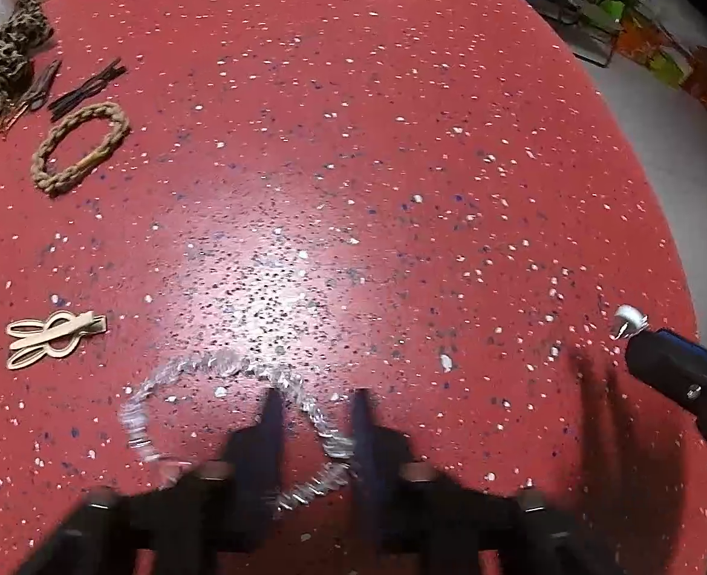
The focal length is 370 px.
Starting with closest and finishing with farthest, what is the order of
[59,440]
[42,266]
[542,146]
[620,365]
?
[59,440] < [42,266] < [620,365] < [542,146]

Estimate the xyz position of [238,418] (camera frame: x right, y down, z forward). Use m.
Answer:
(-0.040, 0.046, 0.120)

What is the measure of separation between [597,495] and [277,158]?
0.222 meters

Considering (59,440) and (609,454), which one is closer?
(59,440)

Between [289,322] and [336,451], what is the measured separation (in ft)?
0.164

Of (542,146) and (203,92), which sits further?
(542,146)

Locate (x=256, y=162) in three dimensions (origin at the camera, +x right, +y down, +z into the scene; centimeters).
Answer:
(-4.2, -5.6, 15.6)

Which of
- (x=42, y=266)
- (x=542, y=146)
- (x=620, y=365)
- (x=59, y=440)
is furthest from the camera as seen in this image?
(x=542, y=146)

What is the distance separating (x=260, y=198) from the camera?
0.150 meters

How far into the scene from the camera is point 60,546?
35 mm

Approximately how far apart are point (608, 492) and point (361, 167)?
201 millimetres

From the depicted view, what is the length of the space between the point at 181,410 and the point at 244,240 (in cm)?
7.0

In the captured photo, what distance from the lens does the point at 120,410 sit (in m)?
0.112

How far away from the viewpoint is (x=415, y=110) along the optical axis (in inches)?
7.24

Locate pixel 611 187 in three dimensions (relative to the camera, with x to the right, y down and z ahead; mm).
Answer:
(175, -68, 200)

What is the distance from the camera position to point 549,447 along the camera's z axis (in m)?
0.136

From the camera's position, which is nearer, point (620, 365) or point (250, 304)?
point (250, 304)

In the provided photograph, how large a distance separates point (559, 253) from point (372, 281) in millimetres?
103

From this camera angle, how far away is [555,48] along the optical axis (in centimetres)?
25.7

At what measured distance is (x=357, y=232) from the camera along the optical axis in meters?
0.152

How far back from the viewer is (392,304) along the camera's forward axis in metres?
0.144

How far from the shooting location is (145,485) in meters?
0.105

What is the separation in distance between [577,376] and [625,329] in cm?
4.2
